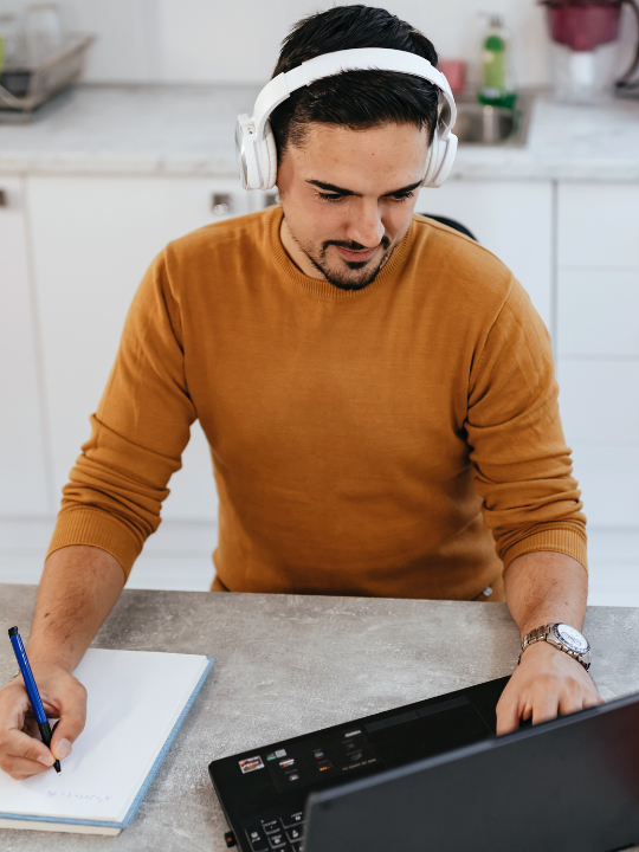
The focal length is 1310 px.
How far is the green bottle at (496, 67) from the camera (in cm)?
290.4
